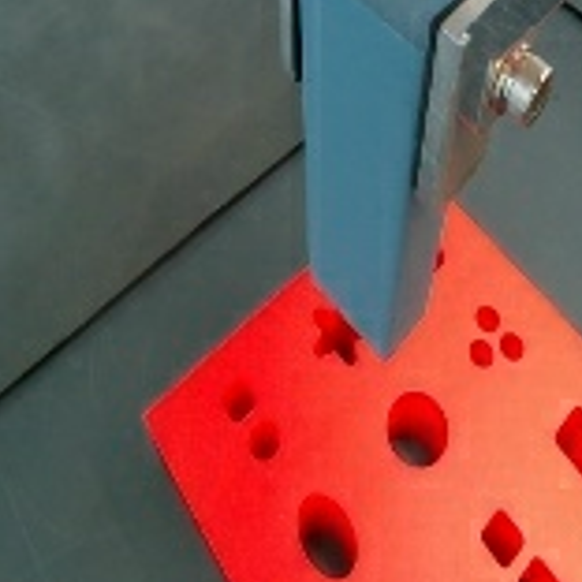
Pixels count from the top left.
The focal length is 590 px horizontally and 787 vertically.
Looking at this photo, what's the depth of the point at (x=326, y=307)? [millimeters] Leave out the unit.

372

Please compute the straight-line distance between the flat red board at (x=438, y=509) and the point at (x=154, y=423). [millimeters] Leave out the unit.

161

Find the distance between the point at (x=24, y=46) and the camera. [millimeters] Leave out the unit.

381

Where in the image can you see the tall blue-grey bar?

(x=371, y=154)

